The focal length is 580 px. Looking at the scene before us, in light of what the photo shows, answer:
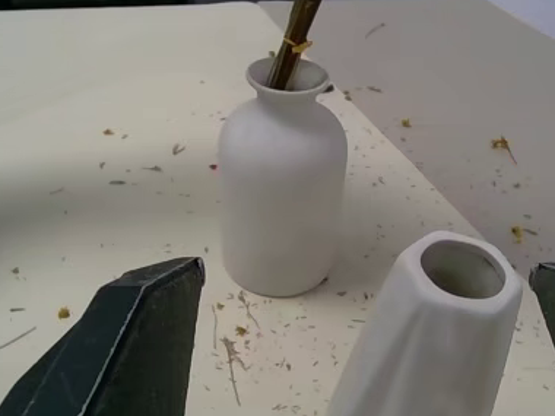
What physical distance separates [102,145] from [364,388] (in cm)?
34.6

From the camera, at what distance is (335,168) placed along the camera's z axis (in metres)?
0.323

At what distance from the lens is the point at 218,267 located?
38.5cm

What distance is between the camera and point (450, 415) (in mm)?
204

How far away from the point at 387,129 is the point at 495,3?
459 mm

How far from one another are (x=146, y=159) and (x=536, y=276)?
413 millimetres

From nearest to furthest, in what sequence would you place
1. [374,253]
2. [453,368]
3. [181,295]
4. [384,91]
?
1. [181,295]
2. [453,368]
3. [374,253]
4. [384,91]

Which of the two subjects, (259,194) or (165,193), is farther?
(165,193)

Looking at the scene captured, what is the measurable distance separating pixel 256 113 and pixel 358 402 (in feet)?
0.544

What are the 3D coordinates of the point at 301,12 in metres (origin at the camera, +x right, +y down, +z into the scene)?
(0.012, -0.095, 0.281)

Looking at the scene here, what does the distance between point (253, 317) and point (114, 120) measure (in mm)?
255

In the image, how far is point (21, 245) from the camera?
1.270ft

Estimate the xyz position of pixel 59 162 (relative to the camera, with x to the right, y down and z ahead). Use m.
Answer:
(-0.169, -0.035, 0.465)

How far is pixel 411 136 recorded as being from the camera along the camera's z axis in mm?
553

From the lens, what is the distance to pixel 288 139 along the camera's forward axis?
30.9 cm

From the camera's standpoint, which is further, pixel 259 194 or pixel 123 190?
pixel 123 190

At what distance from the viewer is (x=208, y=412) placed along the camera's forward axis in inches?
11.84

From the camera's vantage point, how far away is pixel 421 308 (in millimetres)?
189

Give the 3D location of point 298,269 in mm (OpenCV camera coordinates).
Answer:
(14, 38, 354)

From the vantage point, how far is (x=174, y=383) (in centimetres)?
8.5

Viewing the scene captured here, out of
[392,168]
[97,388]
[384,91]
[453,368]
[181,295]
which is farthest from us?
[384,91]

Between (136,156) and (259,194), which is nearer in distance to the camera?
(259,194)

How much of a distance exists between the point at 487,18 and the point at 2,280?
0.797 metres
